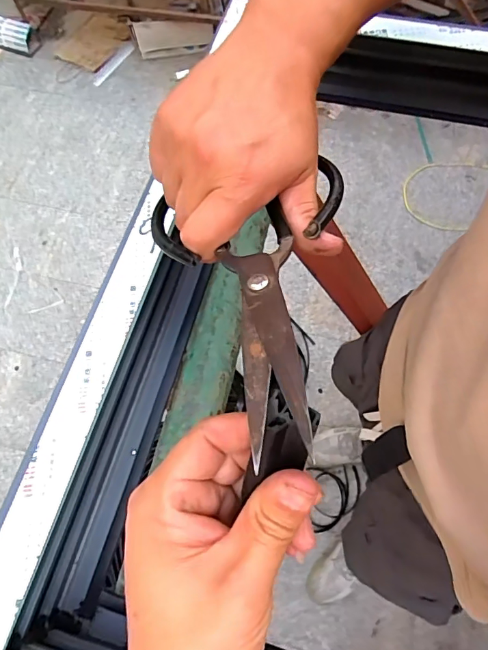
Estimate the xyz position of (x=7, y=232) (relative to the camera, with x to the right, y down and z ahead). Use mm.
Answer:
(-953, -382, 1779)

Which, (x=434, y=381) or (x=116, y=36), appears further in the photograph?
(x=116, y=36)

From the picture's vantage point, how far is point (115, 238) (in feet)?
5.486

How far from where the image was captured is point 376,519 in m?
0.675

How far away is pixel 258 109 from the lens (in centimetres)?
24.9

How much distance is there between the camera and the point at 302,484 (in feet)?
0.637

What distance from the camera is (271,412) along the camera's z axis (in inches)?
8.13

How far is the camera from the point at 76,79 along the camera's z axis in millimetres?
2087

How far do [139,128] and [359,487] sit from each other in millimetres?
1717

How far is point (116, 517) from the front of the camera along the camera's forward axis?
0.365 metres

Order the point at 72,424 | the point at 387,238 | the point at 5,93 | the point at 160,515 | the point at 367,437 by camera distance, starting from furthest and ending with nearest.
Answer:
1. the point at 5,93
2. the point at 387,238
3. the point at 367,437
4. the point at 72,424
5. the point at 160,515

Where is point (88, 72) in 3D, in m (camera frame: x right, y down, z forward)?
(-0.772, -1.258, 2.107)

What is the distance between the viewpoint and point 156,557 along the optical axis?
0.210 meters

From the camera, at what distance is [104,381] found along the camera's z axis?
12.79 inches

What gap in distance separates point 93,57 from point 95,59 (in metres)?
0.011

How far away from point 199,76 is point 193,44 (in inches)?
84.25

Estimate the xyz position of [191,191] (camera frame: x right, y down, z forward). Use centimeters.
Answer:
(-3.2, -8.3, 26.4)

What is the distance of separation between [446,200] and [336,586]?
142.5cm

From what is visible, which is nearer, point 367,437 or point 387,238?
point 367,437

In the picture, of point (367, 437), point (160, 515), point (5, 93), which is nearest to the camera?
point (160, 515)

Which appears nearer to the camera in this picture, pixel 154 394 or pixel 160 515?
pixel 160 515

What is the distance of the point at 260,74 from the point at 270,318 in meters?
0.153

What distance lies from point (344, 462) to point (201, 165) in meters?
1.237
